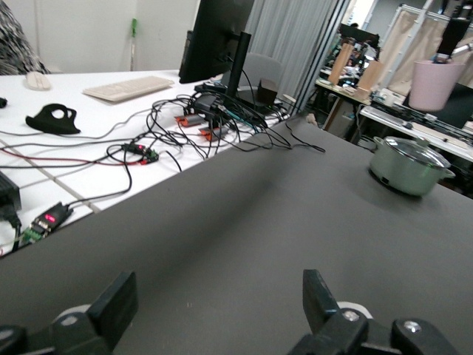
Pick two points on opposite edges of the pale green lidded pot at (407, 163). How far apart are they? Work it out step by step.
Actual span ≈ 22.1 cm
Edges: (407, 194), (417, 138)
Apparent span = √((417 − 407)² + (194 − 138)²) = 57 px
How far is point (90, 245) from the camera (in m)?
0.47
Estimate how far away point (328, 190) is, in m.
0.90
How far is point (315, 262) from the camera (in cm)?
60.2
